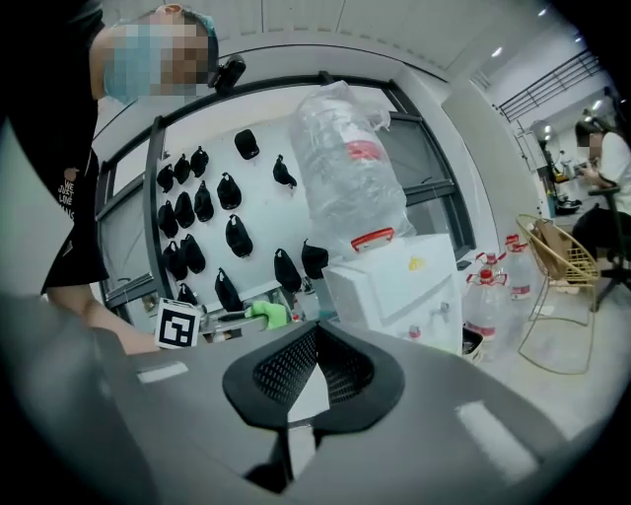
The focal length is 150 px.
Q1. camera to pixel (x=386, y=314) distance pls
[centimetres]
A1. Around 25.4 centimetres.

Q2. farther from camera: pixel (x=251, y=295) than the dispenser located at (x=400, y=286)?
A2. Yes.

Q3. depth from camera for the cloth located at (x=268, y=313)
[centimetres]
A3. Around 26.7 centimetres.

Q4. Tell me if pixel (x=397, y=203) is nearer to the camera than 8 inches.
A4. No.

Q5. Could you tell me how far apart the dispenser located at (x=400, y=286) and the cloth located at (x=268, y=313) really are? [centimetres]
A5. Around 26.0 centimetres.

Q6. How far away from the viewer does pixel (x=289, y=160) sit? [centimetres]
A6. Around 93.4 centimetres.

